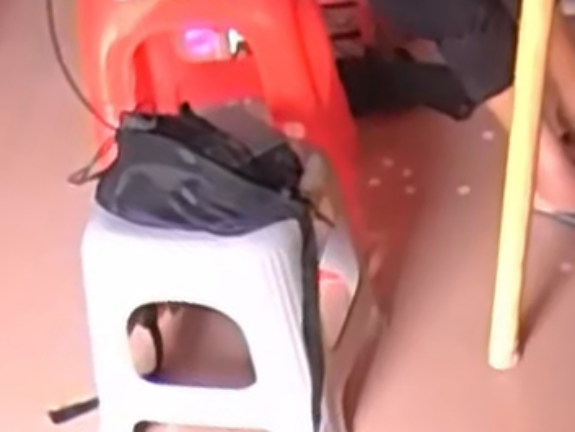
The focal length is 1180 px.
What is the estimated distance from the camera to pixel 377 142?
2.110 metres

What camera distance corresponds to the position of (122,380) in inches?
56.93

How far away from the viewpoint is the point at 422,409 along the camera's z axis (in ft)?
5.352

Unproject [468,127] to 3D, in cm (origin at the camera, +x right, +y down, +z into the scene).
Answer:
(32.8, -16.0, 211.7)

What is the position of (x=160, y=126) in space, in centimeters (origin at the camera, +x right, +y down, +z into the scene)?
(-14.5, -10.5, 141.3)

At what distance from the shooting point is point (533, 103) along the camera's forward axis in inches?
57.11

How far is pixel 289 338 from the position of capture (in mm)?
1387

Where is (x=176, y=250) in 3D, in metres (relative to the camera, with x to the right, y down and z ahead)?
(-0.122, 0.038, 1.366)

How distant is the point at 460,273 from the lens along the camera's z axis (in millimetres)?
1744

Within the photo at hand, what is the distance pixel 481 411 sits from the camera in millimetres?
1623

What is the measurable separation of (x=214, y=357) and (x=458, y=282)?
0.370 metres

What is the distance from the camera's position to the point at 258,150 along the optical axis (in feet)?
4.479

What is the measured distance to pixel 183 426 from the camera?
1452mm
